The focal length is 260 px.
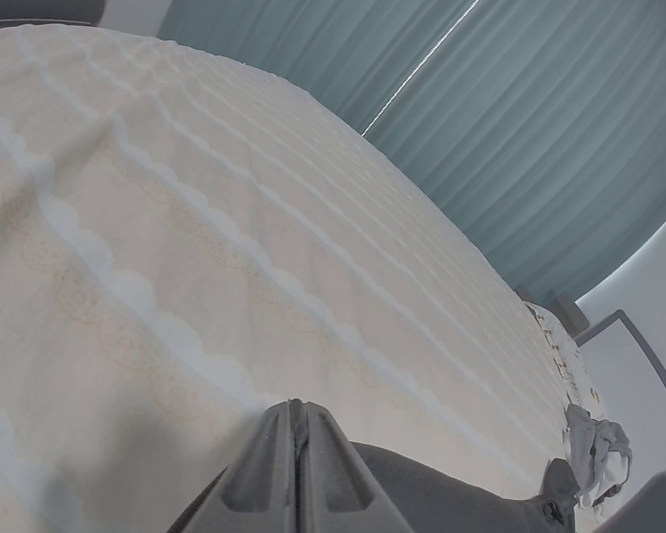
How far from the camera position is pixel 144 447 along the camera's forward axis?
6.4cm

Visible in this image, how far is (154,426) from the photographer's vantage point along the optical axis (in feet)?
0.232

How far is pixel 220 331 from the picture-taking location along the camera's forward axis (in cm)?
11.4

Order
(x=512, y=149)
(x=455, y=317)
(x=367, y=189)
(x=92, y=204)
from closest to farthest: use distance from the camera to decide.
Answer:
(x=92, y=204), (x=455, y=317), (x=367, y=189), (x=512, y=149)

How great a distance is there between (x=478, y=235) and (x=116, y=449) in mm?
1724

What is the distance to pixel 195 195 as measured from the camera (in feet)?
0.522

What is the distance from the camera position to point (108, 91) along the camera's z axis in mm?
169

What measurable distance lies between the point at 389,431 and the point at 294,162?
0.963 feet

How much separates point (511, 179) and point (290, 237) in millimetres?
1573

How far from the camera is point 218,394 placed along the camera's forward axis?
0.095m

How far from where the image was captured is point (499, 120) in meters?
1.185

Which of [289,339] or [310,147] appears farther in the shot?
[310,147]

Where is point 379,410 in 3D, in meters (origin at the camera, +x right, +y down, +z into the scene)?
(0.030, 0.087, 0.149)

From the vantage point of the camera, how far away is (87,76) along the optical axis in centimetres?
16.1

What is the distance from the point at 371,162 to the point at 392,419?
0.643 metres

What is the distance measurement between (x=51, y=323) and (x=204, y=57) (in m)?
0.610

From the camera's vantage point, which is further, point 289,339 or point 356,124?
point 356,124

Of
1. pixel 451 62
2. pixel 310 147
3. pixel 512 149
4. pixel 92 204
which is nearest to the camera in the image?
pixel 92 204

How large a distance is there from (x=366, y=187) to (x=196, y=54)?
45.3cm

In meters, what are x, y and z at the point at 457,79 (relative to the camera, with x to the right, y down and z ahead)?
(0.670, -0.953, 1.151)

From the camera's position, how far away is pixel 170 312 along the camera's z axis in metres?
0.101

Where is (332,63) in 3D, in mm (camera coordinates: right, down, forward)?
(29, -1115, 1255)
